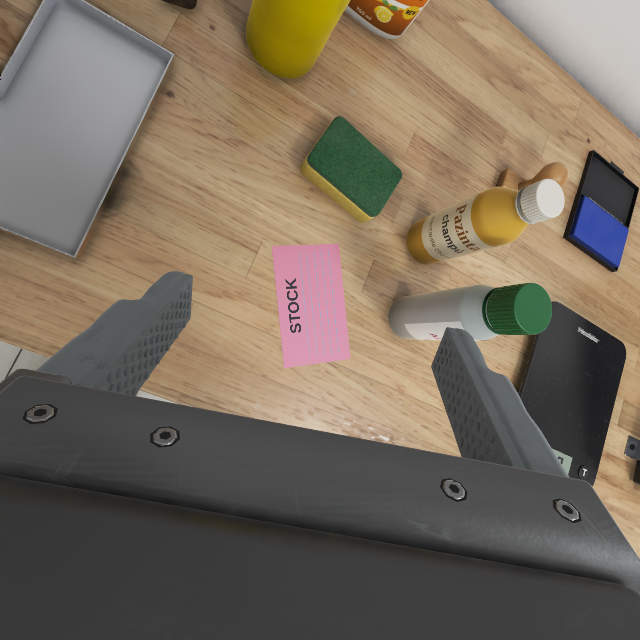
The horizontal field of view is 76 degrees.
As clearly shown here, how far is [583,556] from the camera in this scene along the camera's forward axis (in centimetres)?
6.4

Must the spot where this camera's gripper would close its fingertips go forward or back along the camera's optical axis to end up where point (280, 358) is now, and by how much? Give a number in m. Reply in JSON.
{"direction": "forward", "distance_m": 0.255}

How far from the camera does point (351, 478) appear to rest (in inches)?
2.69

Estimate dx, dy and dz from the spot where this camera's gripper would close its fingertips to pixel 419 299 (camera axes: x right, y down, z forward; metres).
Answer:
(0.104, -0.022, 0.253)

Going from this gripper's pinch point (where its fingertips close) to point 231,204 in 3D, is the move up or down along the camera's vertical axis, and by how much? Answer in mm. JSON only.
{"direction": "up", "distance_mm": 117}

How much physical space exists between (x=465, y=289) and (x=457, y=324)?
32 mm

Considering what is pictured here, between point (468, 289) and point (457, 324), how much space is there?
0.105ft

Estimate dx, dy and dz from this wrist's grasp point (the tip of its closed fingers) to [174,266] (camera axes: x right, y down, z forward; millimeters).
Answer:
(-137, -52, 220)

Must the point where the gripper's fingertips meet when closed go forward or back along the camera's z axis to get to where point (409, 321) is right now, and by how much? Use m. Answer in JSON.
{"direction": "forward", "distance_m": 0.260}

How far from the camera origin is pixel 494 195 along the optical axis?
14.22 inches

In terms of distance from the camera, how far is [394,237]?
1.553ft

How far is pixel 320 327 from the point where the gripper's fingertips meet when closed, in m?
0.27

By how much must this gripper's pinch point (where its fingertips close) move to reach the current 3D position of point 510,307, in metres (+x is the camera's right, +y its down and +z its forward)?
(0.145, -0.010, 0.142)

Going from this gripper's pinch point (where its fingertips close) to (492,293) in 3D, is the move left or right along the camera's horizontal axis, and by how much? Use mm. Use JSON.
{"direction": "right", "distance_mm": 142}

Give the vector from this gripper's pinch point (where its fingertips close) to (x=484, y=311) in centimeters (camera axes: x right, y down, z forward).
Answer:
(13.6, -0.8, 16.9)

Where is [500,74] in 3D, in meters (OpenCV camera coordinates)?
(0.241, -0.328, 0.542)

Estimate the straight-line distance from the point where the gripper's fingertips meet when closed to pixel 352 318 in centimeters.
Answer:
28.8

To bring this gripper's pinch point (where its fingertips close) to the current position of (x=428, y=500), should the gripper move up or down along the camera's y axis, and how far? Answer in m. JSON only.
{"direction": "down", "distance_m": 0.029}

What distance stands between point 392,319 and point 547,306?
0.17 m

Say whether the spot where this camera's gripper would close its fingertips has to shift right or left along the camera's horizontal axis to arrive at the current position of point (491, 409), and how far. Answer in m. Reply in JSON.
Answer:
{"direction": "right", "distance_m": 0.051}
